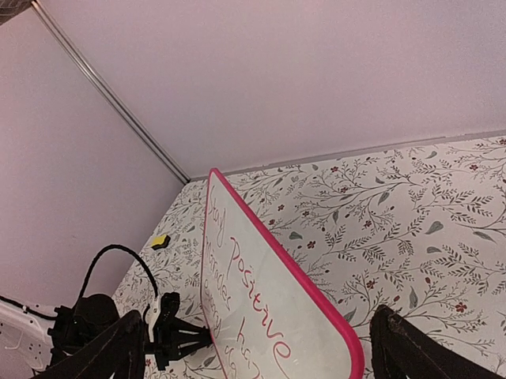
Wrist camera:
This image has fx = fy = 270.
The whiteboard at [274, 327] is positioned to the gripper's right.
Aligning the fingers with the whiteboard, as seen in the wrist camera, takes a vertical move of 10.5 cm down.
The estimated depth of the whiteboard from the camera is 20.5 cm.
